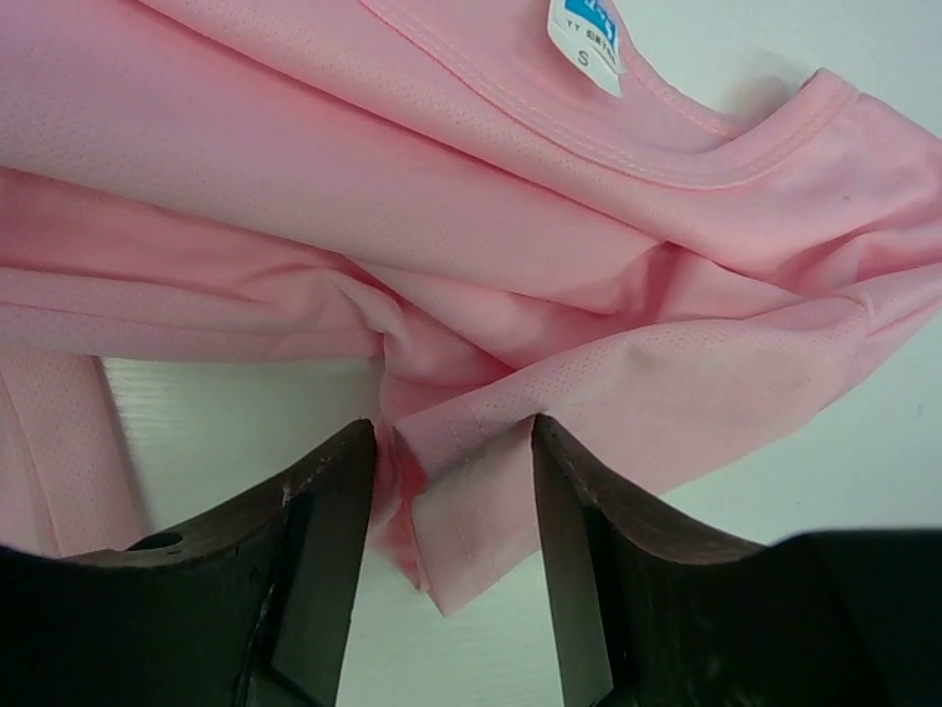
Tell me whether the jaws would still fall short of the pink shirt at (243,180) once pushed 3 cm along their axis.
No.
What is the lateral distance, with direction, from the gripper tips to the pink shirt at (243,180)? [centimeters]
left by 3.8
